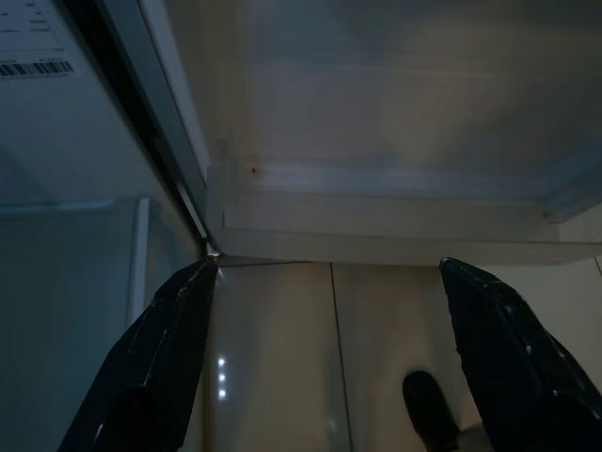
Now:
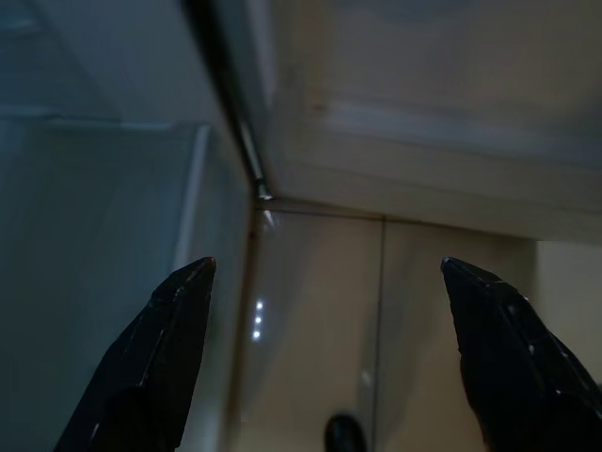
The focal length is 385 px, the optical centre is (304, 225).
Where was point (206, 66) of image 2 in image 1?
[141, 145]
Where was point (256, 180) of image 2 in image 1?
[201, 239]
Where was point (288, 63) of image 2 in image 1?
[217, 135]
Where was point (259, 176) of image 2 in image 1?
[204, 235]
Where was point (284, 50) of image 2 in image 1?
[212, 125]
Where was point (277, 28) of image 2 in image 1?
[203, 109]
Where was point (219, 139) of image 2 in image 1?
[161, 208]
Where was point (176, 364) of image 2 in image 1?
on the gripper
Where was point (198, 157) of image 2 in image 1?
[141, 228]
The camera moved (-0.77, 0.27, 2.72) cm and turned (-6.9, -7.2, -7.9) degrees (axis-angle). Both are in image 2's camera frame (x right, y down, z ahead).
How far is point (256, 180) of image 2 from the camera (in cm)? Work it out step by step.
In image 1: (201, 239)
Lens distortion: small
Without the rotation = (201, 239) rotated by (6.9, 7.2, 7.9) degrees = (253, 182)
Disparity in x = 253 − 256 = -3 px, too small to triangulate
Depth by eye ≈ 69.9 cm
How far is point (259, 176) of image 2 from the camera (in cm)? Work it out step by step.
In image 1: (204, 235)
Lens distortion: small
Without the rotation = (204, 235) rotated by (6.9, 7.2, 7.9) degrees = (256, 179)
Disparity in x = 256 − 259 = -3 px, too small to triangulate
Depth by eye ≈ 66.7 cm
